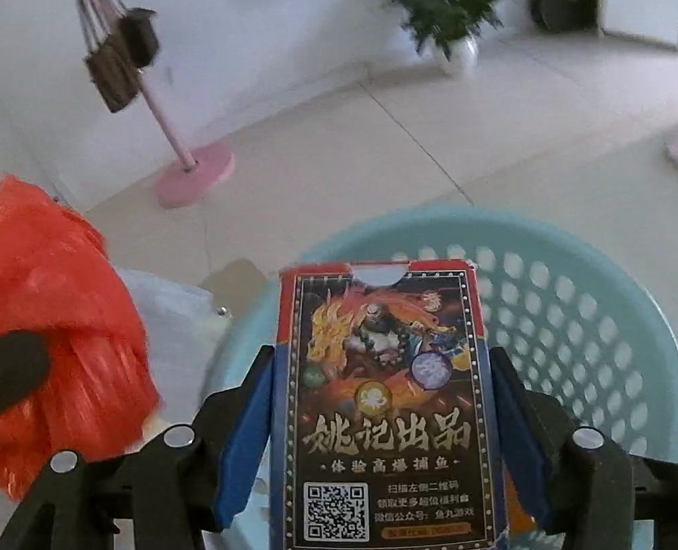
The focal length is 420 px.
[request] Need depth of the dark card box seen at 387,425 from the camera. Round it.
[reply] About 10 cm
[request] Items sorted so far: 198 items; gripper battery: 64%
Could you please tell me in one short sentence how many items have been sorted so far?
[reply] So far, 198 items have been sorted.
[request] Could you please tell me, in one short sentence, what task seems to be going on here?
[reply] The gripper seems to be moving a boxed item into or out of a basket.
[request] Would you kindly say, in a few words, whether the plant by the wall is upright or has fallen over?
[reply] Upright in its pot.
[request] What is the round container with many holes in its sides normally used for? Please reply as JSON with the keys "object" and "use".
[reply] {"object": "plastic basket", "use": "holding and carrying items such as laundry"}
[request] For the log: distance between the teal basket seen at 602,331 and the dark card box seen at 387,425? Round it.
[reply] About 17 cm
